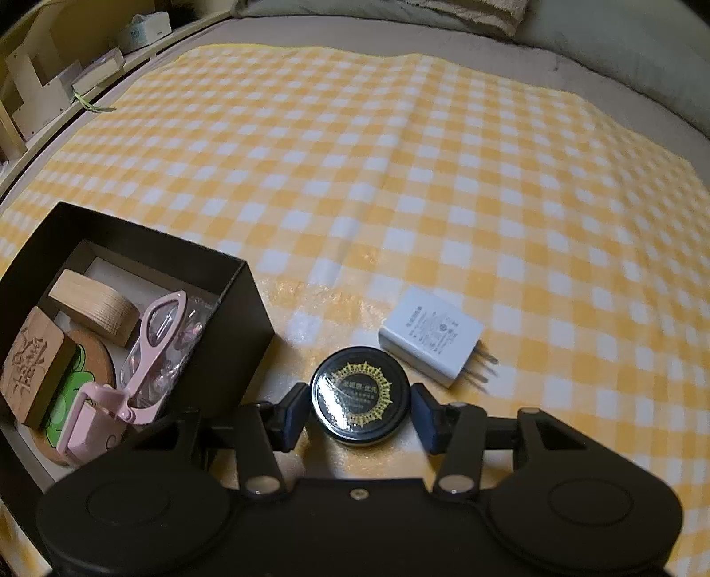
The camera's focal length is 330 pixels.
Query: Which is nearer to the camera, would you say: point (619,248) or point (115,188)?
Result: point (619,248)
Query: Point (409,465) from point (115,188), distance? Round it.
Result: approximately 35cm
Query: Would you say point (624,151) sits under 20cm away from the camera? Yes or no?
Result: no
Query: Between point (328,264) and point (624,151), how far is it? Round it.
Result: approximately 40cm
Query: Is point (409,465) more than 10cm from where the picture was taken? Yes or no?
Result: yes
